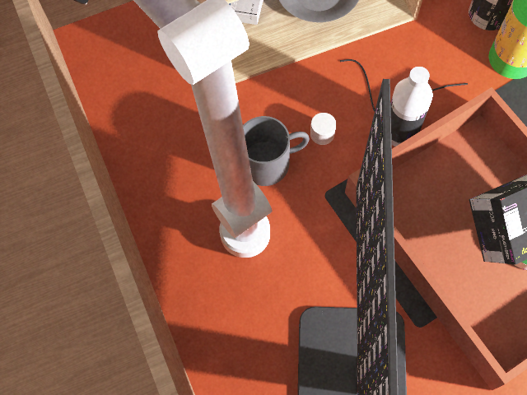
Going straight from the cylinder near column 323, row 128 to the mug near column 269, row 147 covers 0.1 m.
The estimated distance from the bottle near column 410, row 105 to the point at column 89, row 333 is 1.3 m.
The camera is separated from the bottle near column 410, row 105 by 1.2 m.
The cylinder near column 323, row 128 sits 1.3 m from the camera.
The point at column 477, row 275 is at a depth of 1.3 m.
